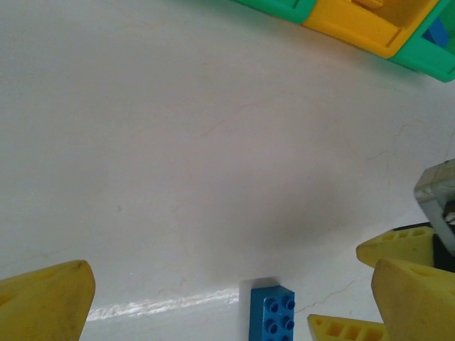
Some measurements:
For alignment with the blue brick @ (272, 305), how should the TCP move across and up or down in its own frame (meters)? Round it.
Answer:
You'd move 0.03 meters right and 0.12 meters down.
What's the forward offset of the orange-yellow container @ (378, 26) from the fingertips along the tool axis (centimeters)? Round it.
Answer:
Still 22 centimeters.
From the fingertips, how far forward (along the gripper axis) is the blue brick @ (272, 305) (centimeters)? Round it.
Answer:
The blue brick @ (272, 305): 8 centimeters.
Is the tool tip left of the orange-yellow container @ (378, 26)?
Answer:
yes
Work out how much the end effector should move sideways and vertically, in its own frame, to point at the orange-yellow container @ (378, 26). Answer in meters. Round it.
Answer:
Go 0.14 meters right and 0.08 meters up.
